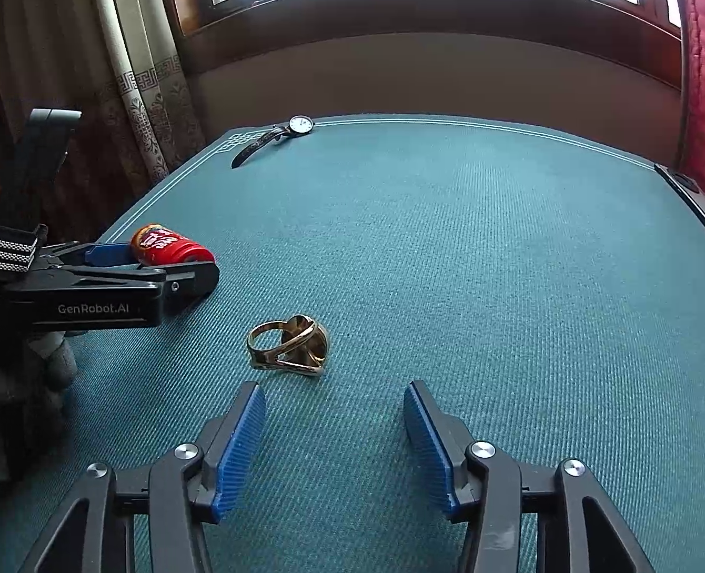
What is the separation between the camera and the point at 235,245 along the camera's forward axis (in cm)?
22.1

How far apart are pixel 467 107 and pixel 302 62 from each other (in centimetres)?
32.2

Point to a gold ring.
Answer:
(290,344)

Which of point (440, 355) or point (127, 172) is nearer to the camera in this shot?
point (440, 355)

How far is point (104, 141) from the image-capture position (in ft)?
1.849

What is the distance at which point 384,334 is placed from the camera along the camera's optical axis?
15.0 centimetres

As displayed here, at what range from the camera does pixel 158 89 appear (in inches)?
21.39

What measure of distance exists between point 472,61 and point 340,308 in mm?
519

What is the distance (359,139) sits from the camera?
335mm

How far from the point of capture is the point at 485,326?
0.145 meters

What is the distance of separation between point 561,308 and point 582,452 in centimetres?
7.6

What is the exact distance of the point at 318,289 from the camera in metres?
0.177

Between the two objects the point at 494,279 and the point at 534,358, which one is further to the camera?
the point at 494,279

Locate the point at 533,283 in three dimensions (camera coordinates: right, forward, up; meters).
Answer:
(0.100, 0.159, 0.003)

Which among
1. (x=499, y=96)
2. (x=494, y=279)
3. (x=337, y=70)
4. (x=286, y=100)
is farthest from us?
(x=286, y=100)

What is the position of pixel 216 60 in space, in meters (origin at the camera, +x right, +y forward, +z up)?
(-0.292, 0.546, 0.508)

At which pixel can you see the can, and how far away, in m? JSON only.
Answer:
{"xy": [172, 247], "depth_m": 0.177}

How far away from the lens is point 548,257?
17.1cm

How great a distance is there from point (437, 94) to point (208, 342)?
546mm
